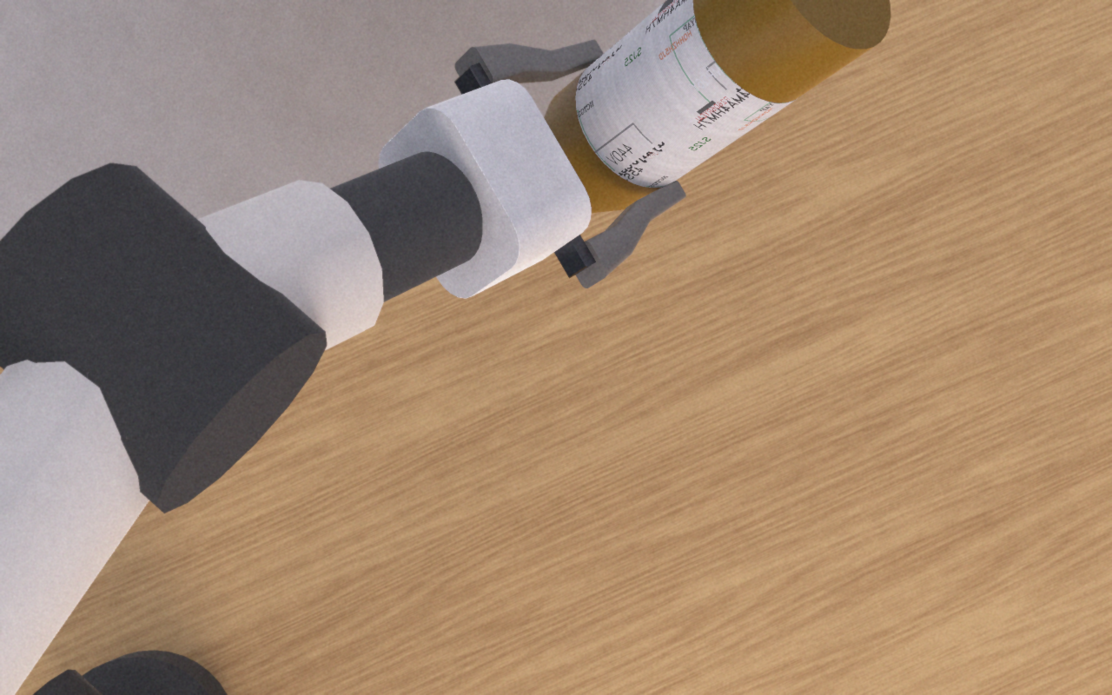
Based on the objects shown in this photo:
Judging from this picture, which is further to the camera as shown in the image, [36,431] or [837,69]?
[837,69]

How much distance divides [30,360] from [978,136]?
0.549 metres

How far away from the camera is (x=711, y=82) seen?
18.75 inches

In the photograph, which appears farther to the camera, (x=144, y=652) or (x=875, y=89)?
(x=875, y=89)

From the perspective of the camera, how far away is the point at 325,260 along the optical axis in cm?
40.6

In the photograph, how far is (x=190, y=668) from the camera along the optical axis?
686 mm

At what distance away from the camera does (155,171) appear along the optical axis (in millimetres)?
1385

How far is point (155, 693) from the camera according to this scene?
0.670 m

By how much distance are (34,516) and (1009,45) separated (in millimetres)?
599

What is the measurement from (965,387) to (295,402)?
372 mm

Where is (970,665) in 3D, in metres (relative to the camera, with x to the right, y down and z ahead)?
(0.226, 0.173, 0.706)

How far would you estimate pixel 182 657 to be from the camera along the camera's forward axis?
0.699 metres

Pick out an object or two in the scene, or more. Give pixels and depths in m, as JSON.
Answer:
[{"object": "bottle", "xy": [699, 85], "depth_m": 0.480}]

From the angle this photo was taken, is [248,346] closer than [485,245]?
Yes

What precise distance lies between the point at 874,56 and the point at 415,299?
0.968 feet

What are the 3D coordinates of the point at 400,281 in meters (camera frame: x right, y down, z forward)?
(-0.053, -0.023, 0.440)

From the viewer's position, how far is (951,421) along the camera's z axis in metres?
0.719

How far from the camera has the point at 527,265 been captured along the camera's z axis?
0.494 m
